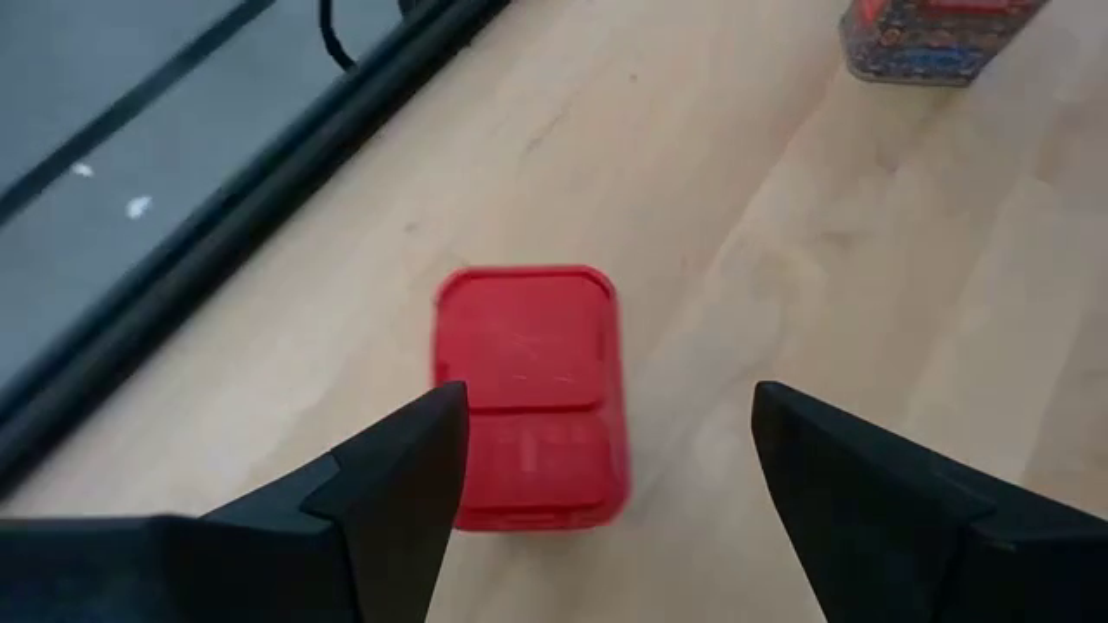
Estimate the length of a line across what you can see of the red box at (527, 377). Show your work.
True size ≈ 6.2 cm
Edges: (520, 268), (538, 527)
Size in pixels = sqrt((538 - 520)^2 + (527 - 268)^2) = 260 px
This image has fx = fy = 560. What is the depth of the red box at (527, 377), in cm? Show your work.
Depth = focal length * true size / size in pixels = 560 * 6.2 / 260 = 13.4 cm
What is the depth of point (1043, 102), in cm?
27.1
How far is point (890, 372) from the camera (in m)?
0.22
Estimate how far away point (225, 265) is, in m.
0.23
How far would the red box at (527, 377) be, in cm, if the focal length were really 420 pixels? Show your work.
Depth = focal length * true size / size in pixels = 420 * 6.2 / 260 = 10.0 cm
